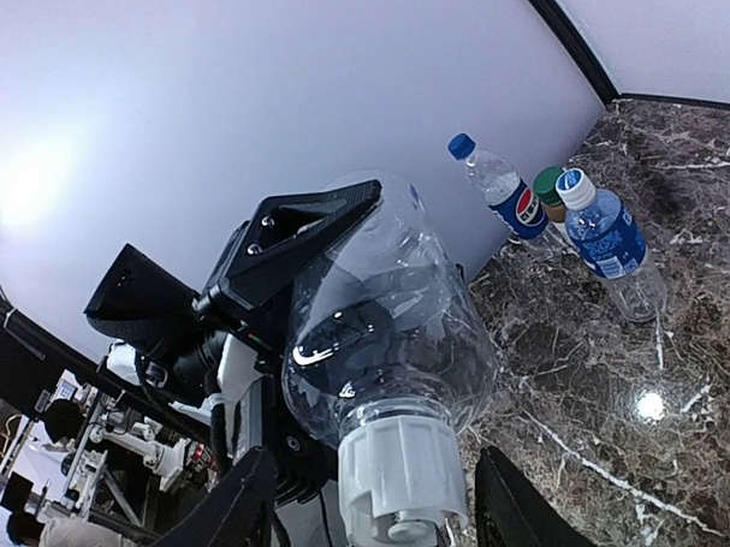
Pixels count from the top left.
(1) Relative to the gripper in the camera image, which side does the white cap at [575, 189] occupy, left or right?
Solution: right
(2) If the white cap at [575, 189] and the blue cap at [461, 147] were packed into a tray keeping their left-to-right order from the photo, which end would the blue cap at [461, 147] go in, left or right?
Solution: left
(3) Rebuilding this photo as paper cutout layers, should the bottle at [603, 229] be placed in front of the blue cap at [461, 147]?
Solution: yes
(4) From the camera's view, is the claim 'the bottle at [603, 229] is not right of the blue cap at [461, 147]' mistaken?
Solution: yes
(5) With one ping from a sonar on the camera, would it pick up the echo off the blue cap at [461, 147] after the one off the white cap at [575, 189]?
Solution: yes
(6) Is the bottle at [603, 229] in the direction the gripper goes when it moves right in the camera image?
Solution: yes
